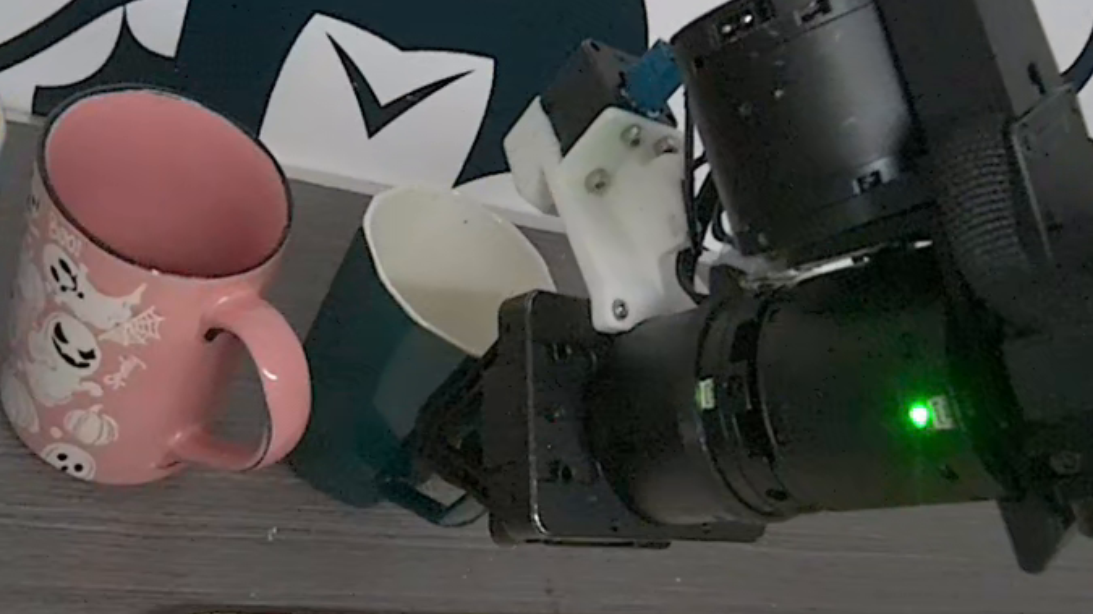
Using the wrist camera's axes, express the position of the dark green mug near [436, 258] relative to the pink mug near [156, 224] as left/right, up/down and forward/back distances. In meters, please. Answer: right: 0.106 m, down: 0.009 m, forward: 0.022 m
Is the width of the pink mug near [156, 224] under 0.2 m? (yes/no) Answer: yes
